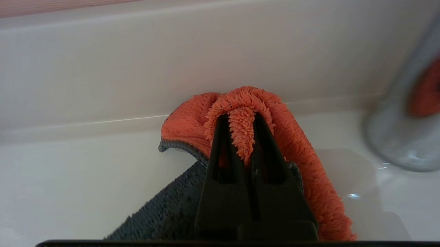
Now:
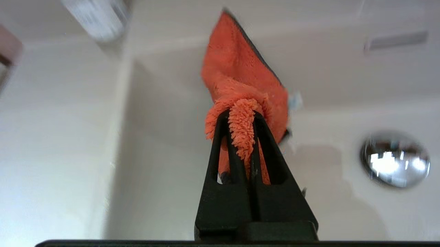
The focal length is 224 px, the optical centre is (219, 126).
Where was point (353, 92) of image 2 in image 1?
out of view
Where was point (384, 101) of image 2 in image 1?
out of view
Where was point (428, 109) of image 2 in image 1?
out of view
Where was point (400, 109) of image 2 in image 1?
out of view
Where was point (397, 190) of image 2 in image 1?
out of view
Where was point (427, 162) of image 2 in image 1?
out of view
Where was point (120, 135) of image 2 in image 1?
out of view
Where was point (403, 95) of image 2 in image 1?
out of view
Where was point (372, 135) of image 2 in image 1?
out of view
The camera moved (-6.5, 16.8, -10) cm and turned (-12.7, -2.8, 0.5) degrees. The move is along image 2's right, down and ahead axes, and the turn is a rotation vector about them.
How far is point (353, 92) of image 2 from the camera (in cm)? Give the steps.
In image 1: out of view, so can't triangulate
Depth by eye ≈ 27.7 cm
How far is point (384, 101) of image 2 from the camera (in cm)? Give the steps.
In image 1: out of view, so can't triangulate
Depth by eye ≈ 27.2 cm
